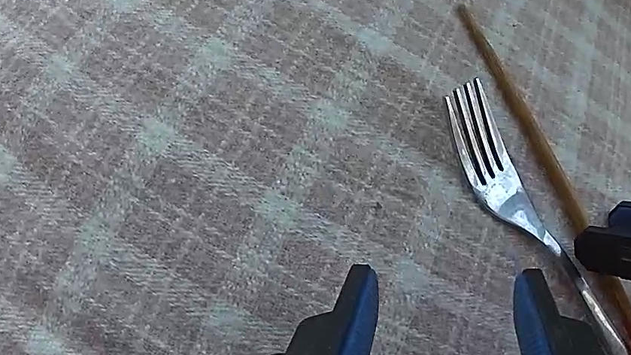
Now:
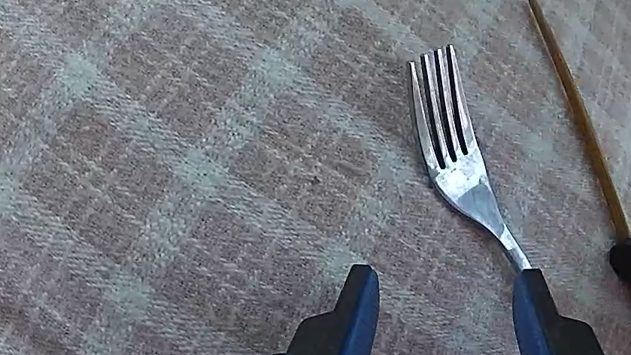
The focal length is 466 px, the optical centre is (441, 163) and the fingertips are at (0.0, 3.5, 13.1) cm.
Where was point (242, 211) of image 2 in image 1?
[319, 238]
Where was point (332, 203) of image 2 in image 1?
[394, 224]
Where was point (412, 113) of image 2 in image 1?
[452, 140]
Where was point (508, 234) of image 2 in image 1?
[548, 235]
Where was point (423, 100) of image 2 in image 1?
[460, 128]
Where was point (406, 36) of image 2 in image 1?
[437, 75]
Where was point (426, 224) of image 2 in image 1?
[476, 234]
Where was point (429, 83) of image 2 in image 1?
[463, 112]
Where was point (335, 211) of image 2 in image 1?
[398, 231]
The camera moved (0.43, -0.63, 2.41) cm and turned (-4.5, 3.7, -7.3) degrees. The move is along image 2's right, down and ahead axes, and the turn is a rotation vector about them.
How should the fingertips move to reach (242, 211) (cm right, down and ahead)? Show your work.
Same point in image 1: (319, 238)
Lens distortion: too large to triangulate
Estimated depth: about 12.0 cm
Right of the camera: about -5.5 cm
Down from the camera: about 1.3 cm
Offset = (right, down, depth) - fingertips = (-5.5, 1.3, 12.0) - (0.0, 3.5, 13.1) = (-5.5, -2.2, -1.1) cm
If I closed now, would that point be between the fingertips? no
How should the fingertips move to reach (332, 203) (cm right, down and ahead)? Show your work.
Same point in image 1: (394, 224)
Lens distortion: too large to triangulate
Estimated depth: about 13.4 cm
Right of the camera = (x - centre x) * depth / focal length = (332 - 441) * 13.4 / 466 = -3.1 cm
Down from the camera = (y - centre y) * depth / focal length = (203 - 163) * 13.4 / 466 = 1.2 cm
Offset = (right, down, depth) - fingertips = (-3.1, 1.2, 13.4) - (0.0, 3.5, 13.1) = (-3.1, -2.3, 0.3) cm
If I closed now, would that point be between the fingertips? no
